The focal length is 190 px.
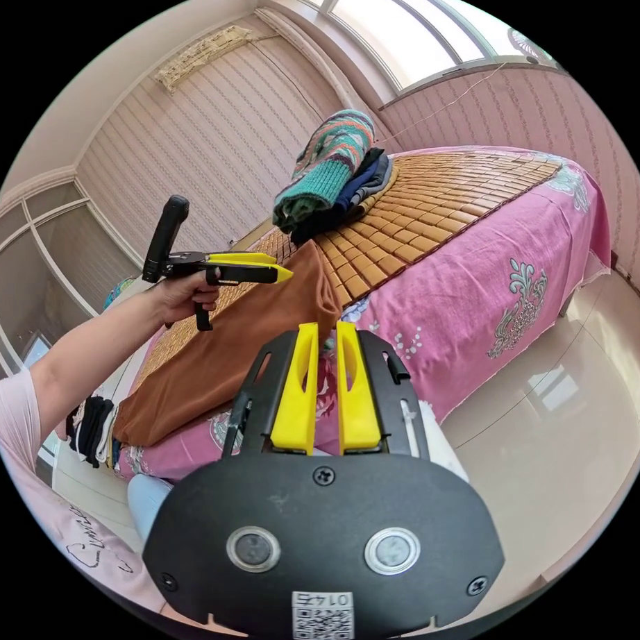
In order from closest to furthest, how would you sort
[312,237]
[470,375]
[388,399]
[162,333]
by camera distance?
[388,399]
[470,375]
[312,237]
[162,333]

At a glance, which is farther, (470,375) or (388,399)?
(470,375)

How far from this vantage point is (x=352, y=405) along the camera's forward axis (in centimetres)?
6.8

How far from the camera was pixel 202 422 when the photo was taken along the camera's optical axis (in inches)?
11.18

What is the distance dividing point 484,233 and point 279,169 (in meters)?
2.227

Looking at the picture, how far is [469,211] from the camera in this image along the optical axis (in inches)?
9.04

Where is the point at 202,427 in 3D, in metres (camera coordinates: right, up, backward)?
(-0.210, -0.188, -0.278)

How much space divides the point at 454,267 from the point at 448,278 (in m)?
0.019

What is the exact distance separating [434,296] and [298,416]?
20.8 cm

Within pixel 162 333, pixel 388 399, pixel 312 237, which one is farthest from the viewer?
pixel 162 333

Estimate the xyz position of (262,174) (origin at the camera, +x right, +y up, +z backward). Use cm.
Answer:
(-63.7, 156.0, -170.5)

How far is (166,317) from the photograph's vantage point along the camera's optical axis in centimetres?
23.8

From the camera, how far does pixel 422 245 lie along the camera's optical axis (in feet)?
0.825

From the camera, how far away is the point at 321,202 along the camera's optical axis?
404mm

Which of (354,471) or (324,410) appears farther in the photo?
(324,410)

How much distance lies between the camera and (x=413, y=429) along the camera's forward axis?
0.058 meters

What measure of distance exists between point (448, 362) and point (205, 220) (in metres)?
2.531

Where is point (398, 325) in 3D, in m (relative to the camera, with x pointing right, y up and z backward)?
(0.090, -0.006, -0.214)

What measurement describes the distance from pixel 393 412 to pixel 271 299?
335mm

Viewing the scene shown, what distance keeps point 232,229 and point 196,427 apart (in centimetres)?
228.4

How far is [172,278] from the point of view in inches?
8.75

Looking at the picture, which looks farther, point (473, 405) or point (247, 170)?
point (247, 170)

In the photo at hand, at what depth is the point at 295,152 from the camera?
1613 mm
